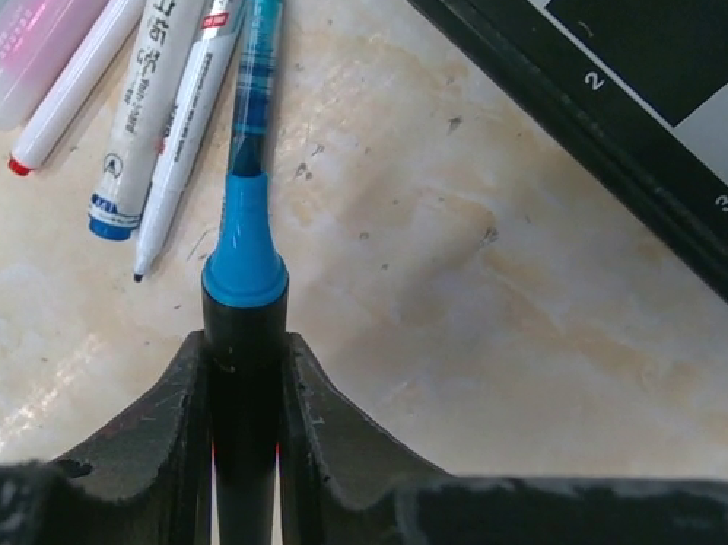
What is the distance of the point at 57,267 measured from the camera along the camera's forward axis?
0.196m

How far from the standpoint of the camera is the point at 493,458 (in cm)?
18.2

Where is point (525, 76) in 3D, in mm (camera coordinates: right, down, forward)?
(33, -41, 137)

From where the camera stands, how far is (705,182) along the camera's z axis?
0.449ft

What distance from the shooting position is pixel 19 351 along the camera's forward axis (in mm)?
208

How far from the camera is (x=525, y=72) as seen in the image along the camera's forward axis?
5.40 inches

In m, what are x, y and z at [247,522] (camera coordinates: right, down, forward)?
(-0.026, 0.054, 0.136)

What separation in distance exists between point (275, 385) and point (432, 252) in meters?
0.066

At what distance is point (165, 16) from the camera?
0.155 meters

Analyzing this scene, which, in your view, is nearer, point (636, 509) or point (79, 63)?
point (636, 509)

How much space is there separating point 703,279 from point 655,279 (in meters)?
0.021

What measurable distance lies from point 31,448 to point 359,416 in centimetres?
17.8

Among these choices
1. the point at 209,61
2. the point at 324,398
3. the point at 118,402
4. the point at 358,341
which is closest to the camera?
the point at 324,398

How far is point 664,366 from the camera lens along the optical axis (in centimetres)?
16.8

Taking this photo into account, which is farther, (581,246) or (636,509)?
(581,246)

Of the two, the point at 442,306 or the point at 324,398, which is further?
the point at 442,306

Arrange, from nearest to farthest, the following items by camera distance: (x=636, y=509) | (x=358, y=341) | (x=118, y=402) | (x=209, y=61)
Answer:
(x=636, y=509) < (x=209, y=61) < (x=358, y=341) < (x=118, y=402)

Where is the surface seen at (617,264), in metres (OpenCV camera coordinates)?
(0.061, -0.002, 0.164)

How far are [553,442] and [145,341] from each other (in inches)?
4.86

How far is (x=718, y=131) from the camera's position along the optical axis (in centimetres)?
13.4

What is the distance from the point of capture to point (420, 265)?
173mm

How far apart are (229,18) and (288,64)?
0.063ft

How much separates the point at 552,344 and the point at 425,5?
9.0 centimetres
